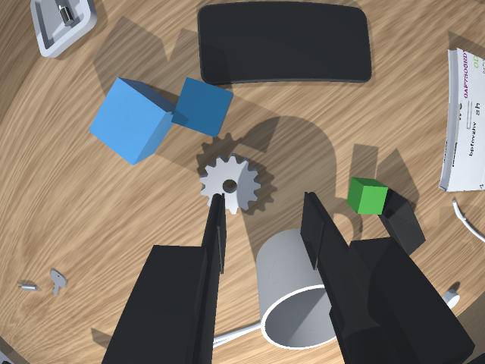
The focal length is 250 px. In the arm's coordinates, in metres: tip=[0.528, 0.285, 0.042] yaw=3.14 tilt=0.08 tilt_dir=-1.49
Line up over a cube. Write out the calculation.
Cube: pixel (202, 107)
Going straight down, the gripper lands at: (253, 160)
Error right in the picture ≈ -0.037 m
Error up in the picture ≈ 0.047 m
Picture right, in the arm's axes = (cos(yaw), sin(yaw)) = (cos(3.14), sin(3.14)) = (-1.000, 0.002)
Picture up, in the arm's axes = (-sin(yaw), cos(yaw)) = (-0.002, -1.000)
Move = error right × picture right + error up × picture up = -0.037 × (-1.000, 0.002) + 0.047 × (-0.002, -1.000) = (0.037, -0.047) m
New position = tip + move = (0.528, 0.285) + (0.037, -0.047) = (0.565, 0.238) m
Distance to move = √(0.037² + (-0.047)²) = 0.060 m
Lined up to begin with (within 0.02 m)? 0.060 ≥ 0.02, so no
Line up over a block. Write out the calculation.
Block: pixel (367, 196)
Going straight down, the gripper lands at: (253, 160)
Error right in the picture ≈ 0.100 m
Error up in the picture ≈ -0.026 m
Picture right, in the arm's axes = (cos(yaw), sin(yaw)) = (cos(3.14), sin(3.14)) = (-1.000, 0.002)
Picture up, in the arm's axes = (-sin(yaw), cos(yaw)) = (-0.002, -1.000)
Move = error right × picture right + error up × picture up = 0.100 × (-1.000, 0.002) + (-0.026) × (-0.002, -1.000) = (-0.100, 0.026) m
New position = tip + move = (0.528, 0.285) + (-0.100, 0.026) = (0.428, 0.311) m
Distance to move = √((-0.100)² + 0.026²) = 0.103 m
Lined up to begin with (within 0.02 m)? 0.103 ≥ 0.02, so no
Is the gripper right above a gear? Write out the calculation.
Gear: pixel (236, 174)
Going straight down, the gripper lands at: (253, 160)
Error right in the picture ≈ -0.015 m
Error up in the picture ≈ -0.009 m
Picture right, in the arm's axes = (cos(yaw), sin(yaw)) = (cos(3.14), sin(3.14)) = (-1.000, 0.002)
Picture up, in the arm's axes = (-sin(yaw), cos(yaw)) = (-0.002, -1.000)
Move = error right × picture right + error up × picture up = -0.015 × (-1.000, 0.002) + (-0.009) × (-0.002, -1.000) = (0.015, 0.009) m
New position = tip + move = (0.528, 0.285) + (0.015, 0.009) = (0.543, 0.294) m
Distance to move = √(0.015² + 0.009²) = 0.017 m
Lined up (within 0.02 m)? 0.017 < 0.02, so yes
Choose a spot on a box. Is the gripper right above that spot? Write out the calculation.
Box: pixel (402, 222)
Going straight down, the gripper lands at: (253, 160)
Error right in the picture ≈ 0.140 m
Error up in the picture ≈ -0.051 m
Picture right, in the arm's axes = (cos(yaw), sin(yaw)) = (cos(3.14), sin(3.14)) = (-1.000, 0.002)
Picture up, in the arm's axes = (-sin(yaw), cos(yaw)) = (-0.002, -1.000)
Move = error right × picture right + error up × picture up = 0.140 × (-1.000, 0.002) + (-0.051) × (-0.002, -1.000) = (-0.140, 0.051) m
New position = tip + move = (0.528, 0.285) + (-0.140, 0.051) = (0.388, 0.336) m
Distance to move = √((-0.140)² + 0.051²) = 0.149 m
Lined up (within 0.02 m)? 0.149 ≥ 0.02, so no
